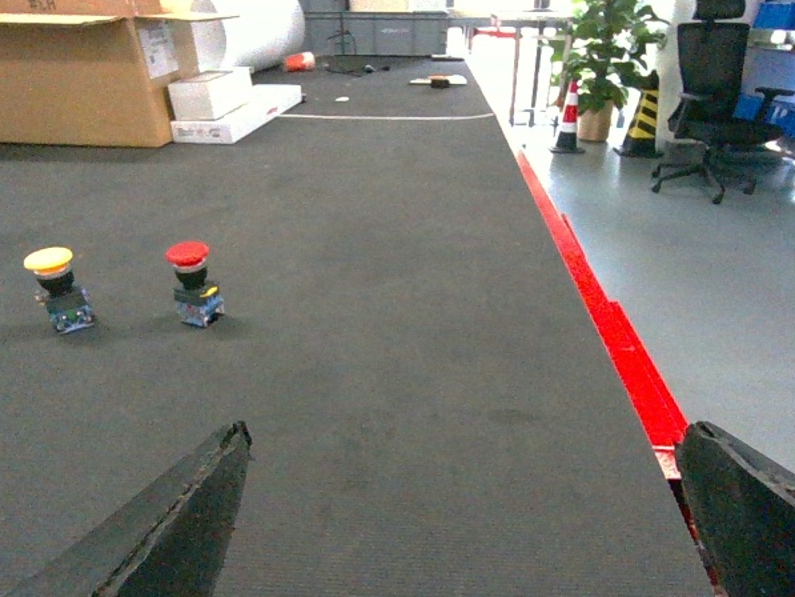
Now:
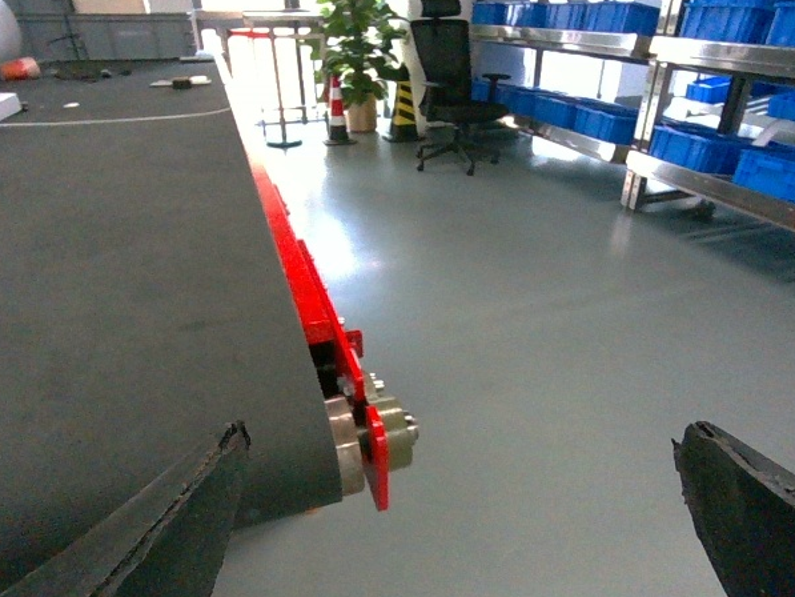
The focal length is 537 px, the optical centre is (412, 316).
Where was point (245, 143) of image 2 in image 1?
[516, 156]
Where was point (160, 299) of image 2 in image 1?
[459, 360]
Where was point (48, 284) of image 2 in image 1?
[336, 312]
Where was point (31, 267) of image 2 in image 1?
[318, 284]
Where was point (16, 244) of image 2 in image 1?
[302, 252]
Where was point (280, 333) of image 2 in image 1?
[625, 457]
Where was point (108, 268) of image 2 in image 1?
[395, 301]
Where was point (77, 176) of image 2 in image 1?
[353, 178]
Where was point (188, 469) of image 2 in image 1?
on the gripper
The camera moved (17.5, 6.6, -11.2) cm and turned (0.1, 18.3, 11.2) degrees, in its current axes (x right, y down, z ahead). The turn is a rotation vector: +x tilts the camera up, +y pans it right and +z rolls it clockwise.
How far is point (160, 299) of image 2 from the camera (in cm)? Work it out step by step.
In image 1: (459, 360)
Lens distortion: small
Corrected for the turn = (459, 360) rotated by (-0.1, -18.3, -11.2) degrees = (294, 369)
Parallax in x = 294 - 160 = 134 px
Pixels from centre = 294 - 412 = -118 px
Depth = (focal length * move right - pixels from centre * move ahead) / parallax = (537 * 17.5 - (-118) * (-11.2)) / 134 = (9397.5 - 1321.6) / 134 = 8075.9 / 134 = 60.3 cm
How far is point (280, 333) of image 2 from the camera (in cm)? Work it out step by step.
In image 1: (625, 457)
Lens distortion: small
Corrected for the turn = (625, 457) rotated by (-0.1, -18.3, -11.2) degrees = (465, 423)
Parallax in x = 465 - 280 = 185 px
Pixels from centre = 465 - 412 = 53 px
Depth = (focal length * move right - pixels from centre * move ahead) / parallax = (537 * 17.5 - 53 * (-11.2)) / 185 = (9397.5 - (-593.6)) / 185 = 9991.1 / 185 = 54.0 cm
